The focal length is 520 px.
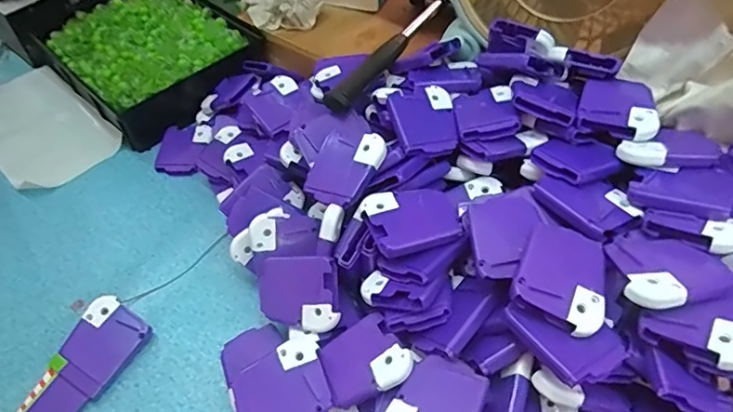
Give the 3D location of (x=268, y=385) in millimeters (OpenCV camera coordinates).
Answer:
(-67, 121, 350)

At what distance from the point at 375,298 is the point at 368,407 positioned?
0.232 feet

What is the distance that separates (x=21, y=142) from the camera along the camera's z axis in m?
0.592

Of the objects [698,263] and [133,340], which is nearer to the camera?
[698,263]

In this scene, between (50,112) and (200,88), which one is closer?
(200,88)

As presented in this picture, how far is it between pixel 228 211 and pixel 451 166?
0.618ft

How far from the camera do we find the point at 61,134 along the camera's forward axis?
621 mm

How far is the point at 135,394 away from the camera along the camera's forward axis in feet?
1.242

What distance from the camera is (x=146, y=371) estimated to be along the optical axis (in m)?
0.390

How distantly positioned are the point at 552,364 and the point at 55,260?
1.400 feet

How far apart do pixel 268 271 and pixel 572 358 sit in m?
0.213

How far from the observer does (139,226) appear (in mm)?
483

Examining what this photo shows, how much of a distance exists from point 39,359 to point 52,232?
0.139m

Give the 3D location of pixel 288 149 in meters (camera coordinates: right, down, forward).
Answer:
(-0.068, -0.049, 0.445)

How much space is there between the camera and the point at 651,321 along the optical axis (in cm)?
30.3

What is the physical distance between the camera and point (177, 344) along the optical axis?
40.4cm

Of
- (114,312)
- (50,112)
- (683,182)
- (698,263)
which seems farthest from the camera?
(50,112)

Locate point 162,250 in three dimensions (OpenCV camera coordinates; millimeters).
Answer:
(-187, 41, 464)

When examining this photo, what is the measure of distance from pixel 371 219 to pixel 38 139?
0.471 meters

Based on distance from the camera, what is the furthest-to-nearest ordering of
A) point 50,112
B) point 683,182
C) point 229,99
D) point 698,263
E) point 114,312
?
point 50,112 > point 229,99 > point 114,312 > point 683,182 > point 698,263

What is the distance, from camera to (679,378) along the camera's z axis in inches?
11.88

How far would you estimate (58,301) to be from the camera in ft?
1.420
